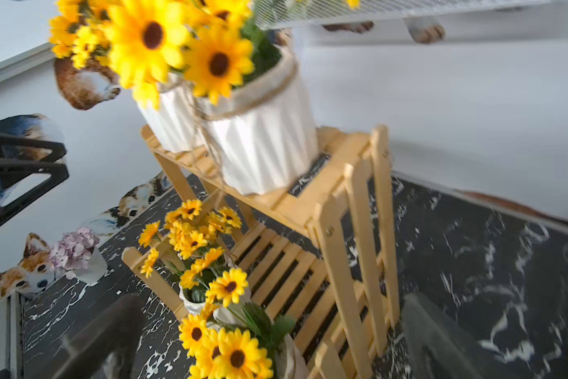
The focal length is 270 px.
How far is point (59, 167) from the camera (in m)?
0.281
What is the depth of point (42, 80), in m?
0.597
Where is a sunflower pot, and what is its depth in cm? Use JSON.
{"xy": [260, 124], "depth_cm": 18.5}
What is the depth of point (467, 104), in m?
0.420
